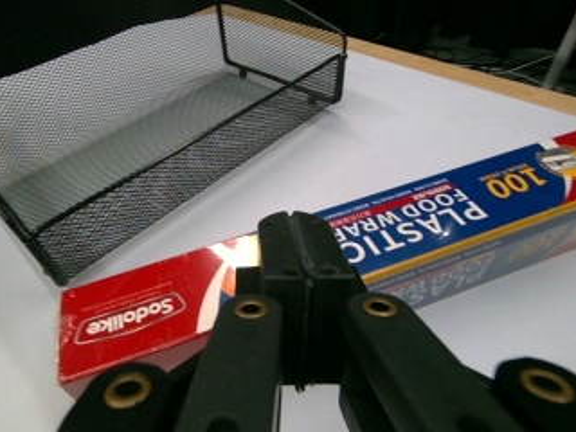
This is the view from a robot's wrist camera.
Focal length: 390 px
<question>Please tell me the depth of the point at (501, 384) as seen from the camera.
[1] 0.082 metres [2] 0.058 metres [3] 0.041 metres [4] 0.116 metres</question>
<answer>[2] 0.058 metres</answer>
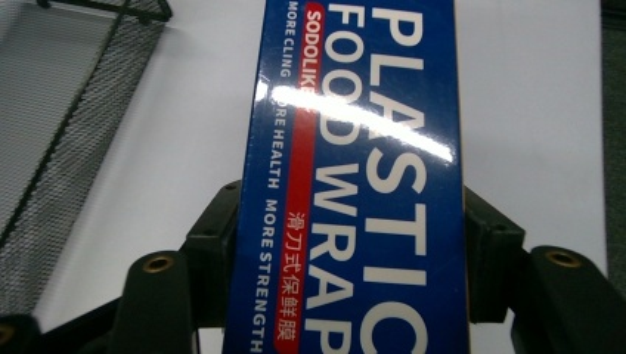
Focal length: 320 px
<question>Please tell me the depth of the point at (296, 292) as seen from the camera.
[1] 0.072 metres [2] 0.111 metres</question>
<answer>[1] 0.072 metres</answer>
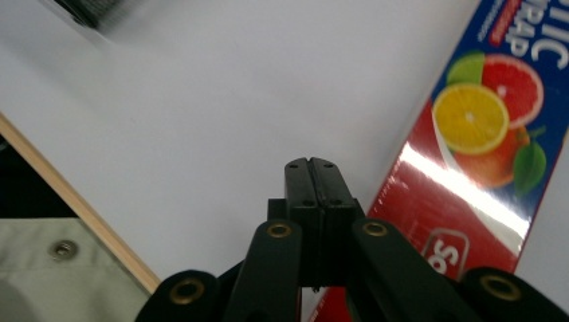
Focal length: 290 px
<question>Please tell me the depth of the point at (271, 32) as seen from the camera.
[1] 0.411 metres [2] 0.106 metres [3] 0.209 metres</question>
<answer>[3] 0.209 metres</answer>
